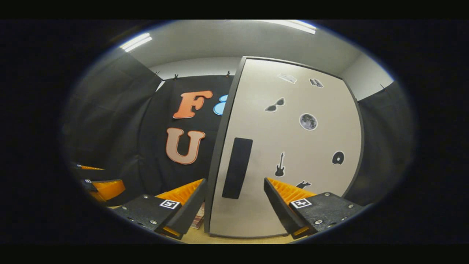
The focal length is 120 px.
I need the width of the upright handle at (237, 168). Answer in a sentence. I'd estimate 3.6 cm.
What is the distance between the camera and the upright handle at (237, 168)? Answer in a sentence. I'd say 21.6 cm.
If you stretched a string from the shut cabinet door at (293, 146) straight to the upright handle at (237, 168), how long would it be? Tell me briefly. About 12.5 cm, straight-line.
